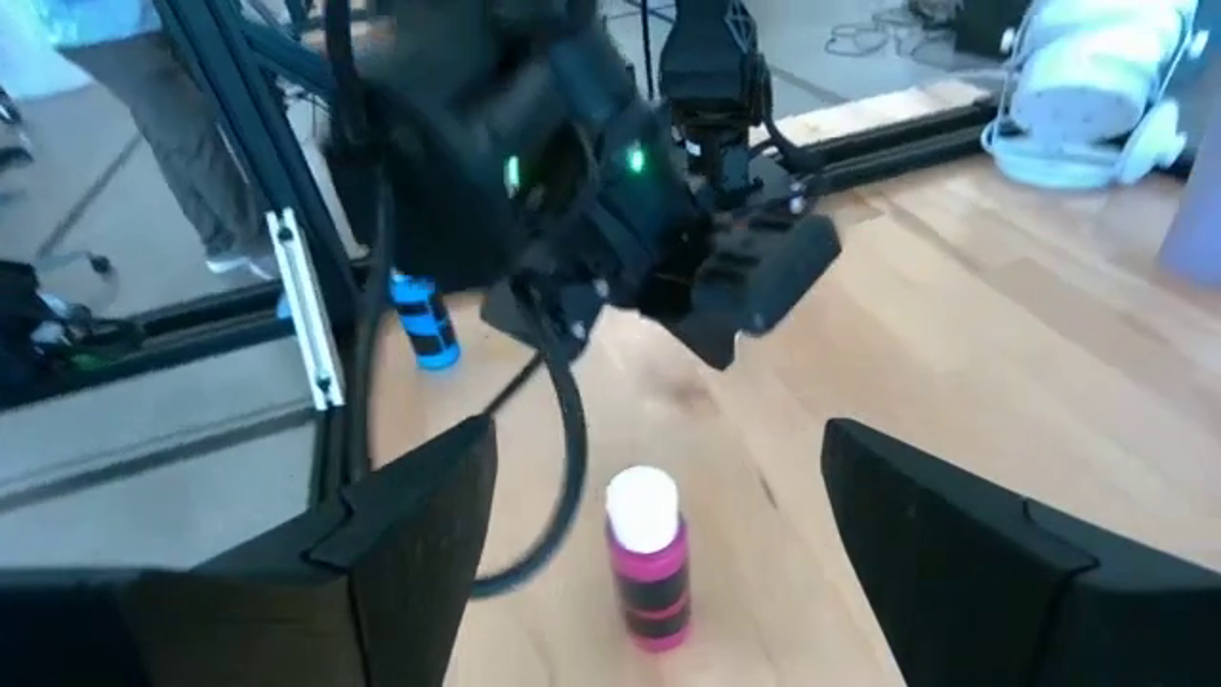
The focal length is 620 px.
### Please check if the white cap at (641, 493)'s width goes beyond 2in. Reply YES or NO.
NO

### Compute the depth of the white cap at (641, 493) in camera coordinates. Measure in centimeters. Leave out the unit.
24

